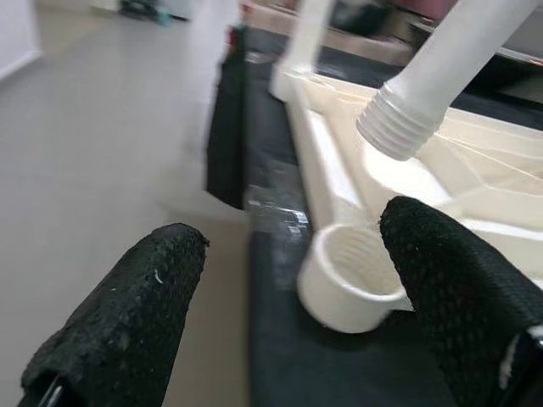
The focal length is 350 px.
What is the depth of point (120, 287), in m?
0.065
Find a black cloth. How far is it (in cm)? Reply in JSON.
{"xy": [473, 303], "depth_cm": 6.3}
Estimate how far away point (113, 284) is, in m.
0.067
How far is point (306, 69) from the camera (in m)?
0.442
